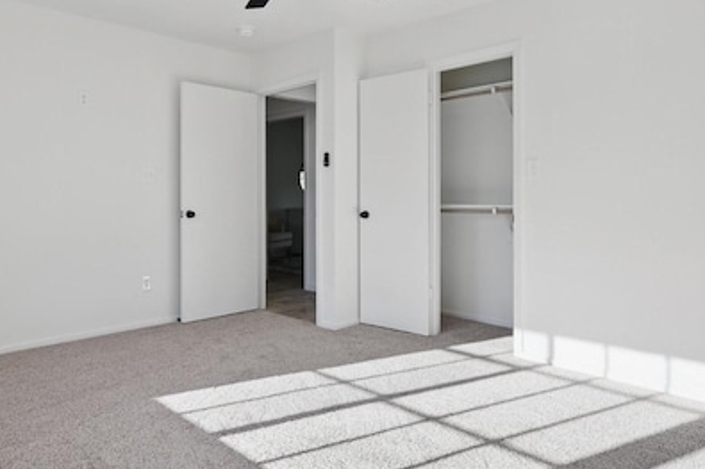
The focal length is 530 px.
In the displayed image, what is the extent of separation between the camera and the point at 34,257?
3553 millimetres

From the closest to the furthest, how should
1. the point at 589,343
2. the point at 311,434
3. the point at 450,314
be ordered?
the point at 311,434 → the point at 589,343 → the point at 450,314

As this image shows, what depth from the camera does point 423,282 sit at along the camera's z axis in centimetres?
429

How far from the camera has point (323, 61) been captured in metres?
4.35

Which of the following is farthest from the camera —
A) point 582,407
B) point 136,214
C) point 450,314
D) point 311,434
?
point 450,314

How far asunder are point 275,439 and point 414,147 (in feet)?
8.45

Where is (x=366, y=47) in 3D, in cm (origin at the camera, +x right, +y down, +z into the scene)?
(10, -163, 455)

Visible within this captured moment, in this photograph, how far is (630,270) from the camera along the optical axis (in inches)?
132

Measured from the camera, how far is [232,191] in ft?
15.7

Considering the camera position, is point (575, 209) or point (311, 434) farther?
point (575, 209)

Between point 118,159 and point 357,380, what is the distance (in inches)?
99.1

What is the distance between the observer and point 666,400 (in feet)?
10.3

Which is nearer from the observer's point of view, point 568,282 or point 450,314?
point 568,282

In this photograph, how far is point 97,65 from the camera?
3819 millimetres

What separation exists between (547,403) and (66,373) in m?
2.73

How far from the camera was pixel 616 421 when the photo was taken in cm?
280

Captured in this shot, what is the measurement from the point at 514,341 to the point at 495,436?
1382 millimetres

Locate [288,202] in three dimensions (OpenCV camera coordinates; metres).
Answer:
(-1.05, -0.52, 8.24)

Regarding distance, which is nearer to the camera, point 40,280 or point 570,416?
point 570,416

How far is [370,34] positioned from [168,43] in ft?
5.71

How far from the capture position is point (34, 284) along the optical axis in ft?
11.7

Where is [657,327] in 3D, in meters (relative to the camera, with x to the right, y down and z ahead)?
(1.67, 0.50, 3.29)

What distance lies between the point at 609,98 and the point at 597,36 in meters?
0.39
